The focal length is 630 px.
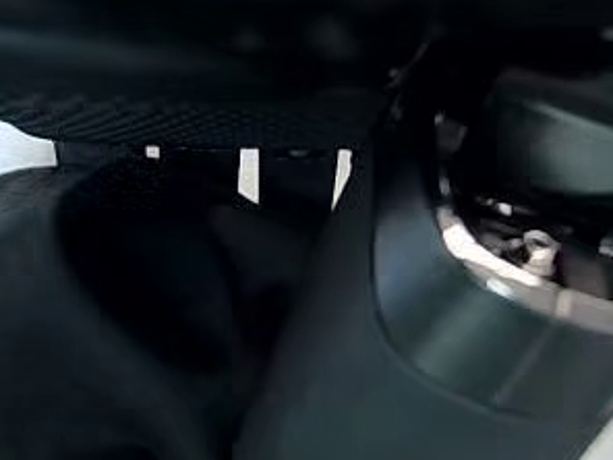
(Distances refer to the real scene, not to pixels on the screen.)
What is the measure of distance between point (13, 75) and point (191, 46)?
0.017 meters

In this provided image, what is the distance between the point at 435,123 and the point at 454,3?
11 mm

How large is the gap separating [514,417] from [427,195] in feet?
0.072

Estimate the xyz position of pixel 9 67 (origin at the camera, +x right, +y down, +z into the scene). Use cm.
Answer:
(-2.7, -1.5, 5.7)

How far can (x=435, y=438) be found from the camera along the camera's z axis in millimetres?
61

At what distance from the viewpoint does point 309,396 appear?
6.7 cm

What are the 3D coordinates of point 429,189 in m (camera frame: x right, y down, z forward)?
(0.011, -0.004, 0.058)

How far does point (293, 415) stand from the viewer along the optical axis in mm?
69

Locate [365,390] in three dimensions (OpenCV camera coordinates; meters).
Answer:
(0.006, 0.016, 0.062)

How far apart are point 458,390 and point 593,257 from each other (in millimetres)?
18

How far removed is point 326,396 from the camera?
0.065 meters

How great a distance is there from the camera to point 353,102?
0.222ft

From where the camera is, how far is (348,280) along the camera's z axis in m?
0.063

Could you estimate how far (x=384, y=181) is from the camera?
0.062 metres

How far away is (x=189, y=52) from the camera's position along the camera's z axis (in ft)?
0.181

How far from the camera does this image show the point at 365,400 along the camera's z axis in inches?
2.44
